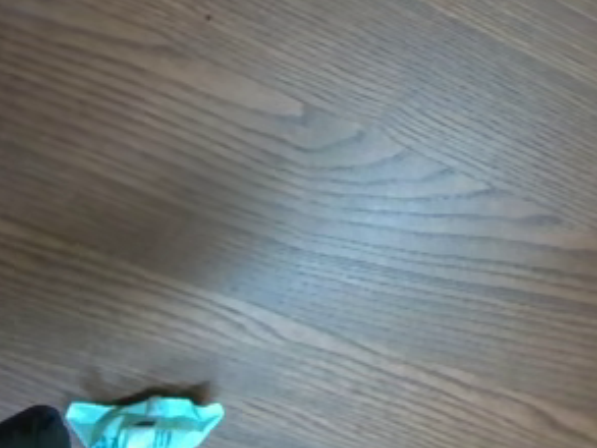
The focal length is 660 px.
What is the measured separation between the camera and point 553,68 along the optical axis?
16.54 inches

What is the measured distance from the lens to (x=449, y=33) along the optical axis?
0.410m

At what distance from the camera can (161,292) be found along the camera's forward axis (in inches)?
15.63

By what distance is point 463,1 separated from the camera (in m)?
0.410

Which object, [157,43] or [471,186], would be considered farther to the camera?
[471,186]

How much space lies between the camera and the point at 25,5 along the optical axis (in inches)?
14.93

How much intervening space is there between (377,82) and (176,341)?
0.195 metres

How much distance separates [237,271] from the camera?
40.2 cm

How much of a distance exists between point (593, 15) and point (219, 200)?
278mm

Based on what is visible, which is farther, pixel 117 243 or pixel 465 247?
pixel 465 247

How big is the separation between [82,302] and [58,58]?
0.135 metres

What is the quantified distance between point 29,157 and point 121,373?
0.129m

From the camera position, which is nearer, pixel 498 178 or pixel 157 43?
pixel 157 43

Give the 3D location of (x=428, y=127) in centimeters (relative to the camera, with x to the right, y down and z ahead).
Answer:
(8.3, -6.1, 41.1)

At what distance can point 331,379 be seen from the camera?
16.25 inches

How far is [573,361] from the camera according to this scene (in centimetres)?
43.4

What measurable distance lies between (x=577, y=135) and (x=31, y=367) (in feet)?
1.187

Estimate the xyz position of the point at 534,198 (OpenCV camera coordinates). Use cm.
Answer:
(15.8, -1.7, 42.4)

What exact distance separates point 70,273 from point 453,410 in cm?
24.6

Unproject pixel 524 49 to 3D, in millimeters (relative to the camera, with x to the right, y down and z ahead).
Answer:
(149, -115, 417)

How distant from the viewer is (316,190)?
405 mm
